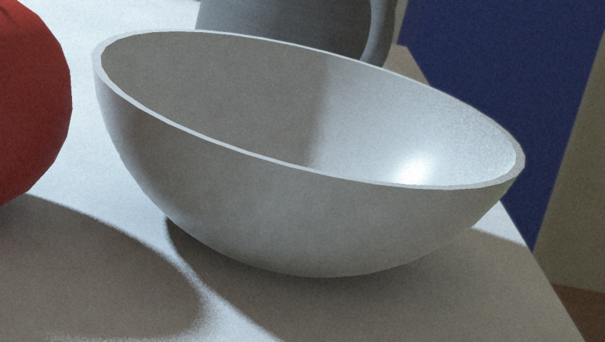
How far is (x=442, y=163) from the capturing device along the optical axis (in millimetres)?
486

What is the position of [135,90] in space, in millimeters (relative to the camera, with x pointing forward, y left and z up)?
(471, 57, 27)

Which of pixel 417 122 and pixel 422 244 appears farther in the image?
pixel 417 122

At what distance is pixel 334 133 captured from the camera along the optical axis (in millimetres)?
509

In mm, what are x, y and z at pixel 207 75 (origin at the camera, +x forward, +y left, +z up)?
(500, 34, 35)

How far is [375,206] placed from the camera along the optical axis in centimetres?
39.0

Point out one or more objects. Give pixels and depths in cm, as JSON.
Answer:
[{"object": "bowl", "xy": [303, 130], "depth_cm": 50.9}]

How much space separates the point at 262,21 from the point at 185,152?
217 millimetres

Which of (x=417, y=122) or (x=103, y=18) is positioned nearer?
(x=417, y=122)

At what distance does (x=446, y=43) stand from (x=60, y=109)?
155.6cm

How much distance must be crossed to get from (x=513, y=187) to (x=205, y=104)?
1.551 meters

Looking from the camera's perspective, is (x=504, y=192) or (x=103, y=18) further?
(x=103, y=18)

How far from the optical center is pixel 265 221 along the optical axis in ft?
1.299

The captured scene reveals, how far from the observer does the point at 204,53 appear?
19.66 inches

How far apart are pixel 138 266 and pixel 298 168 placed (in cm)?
6.4

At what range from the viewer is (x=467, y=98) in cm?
195.7

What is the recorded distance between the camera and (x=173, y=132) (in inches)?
15.38

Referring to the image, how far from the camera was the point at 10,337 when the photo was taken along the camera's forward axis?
353 millimetres
